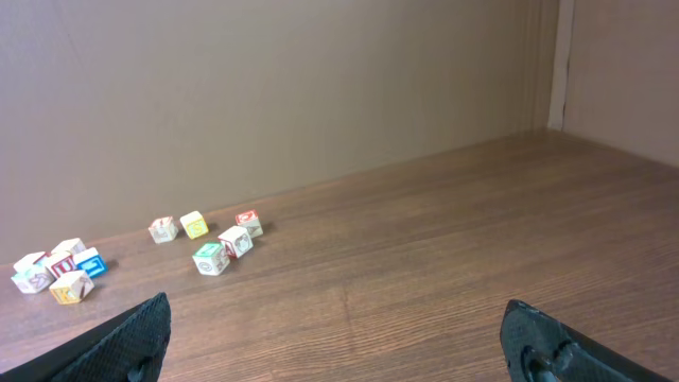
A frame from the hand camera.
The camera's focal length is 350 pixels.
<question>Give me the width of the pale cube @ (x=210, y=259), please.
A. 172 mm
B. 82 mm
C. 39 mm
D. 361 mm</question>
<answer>C.</answer>
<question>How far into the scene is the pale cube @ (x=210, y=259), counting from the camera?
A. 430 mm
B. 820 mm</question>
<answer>A.</answer>
